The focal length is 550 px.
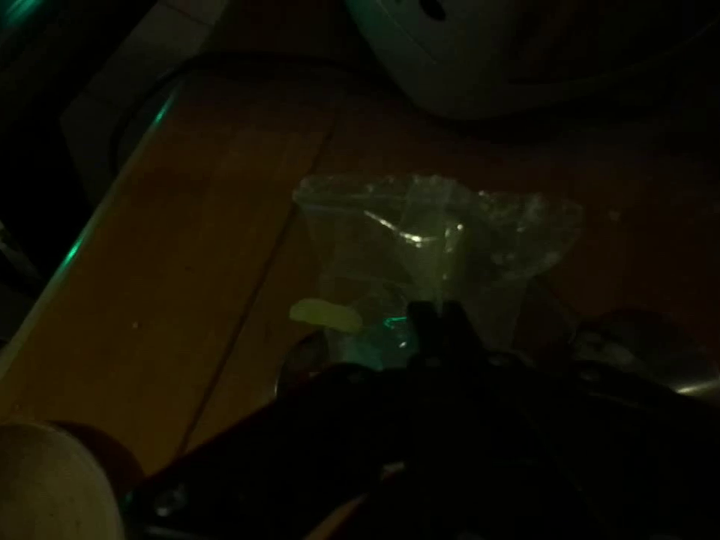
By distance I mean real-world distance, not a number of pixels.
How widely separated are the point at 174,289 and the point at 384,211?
12.7 centimetres

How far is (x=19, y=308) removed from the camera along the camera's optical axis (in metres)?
0.976

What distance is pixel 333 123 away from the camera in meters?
0.314

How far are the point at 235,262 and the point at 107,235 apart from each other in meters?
0.061

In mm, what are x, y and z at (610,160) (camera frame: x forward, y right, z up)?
(375, 166, 73)

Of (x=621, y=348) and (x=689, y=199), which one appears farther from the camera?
(x=689, y=199)

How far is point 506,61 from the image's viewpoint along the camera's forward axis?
11.14 inches

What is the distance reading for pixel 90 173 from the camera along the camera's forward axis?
106.0 centimetres

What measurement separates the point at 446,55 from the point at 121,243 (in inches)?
7.39

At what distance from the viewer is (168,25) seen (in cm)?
121.7

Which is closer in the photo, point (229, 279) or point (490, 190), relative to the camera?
point (229, 279)

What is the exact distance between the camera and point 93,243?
9.99 inches

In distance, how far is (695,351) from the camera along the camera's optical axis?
0.953 ft

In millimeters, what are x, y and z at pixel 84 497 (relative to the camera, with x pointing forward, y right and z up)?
(213, -109, -90)

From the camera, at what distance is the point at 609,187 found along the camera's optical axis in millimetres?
367

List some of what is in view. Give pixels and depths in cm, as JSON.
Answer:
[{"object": "packet", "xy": [417, 240], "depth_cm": 17.6}, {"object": "toaster", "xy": [454, 68], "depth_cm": 28.9}, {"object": "wooden spoon", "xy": [23, 487], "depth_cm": 20.9}, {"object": "silver bowl", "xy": [657, 348], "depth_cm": 30.9}]

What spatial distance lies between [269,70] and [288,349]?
6.29 inches

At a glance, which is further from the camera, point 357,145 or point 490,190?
point 490,190
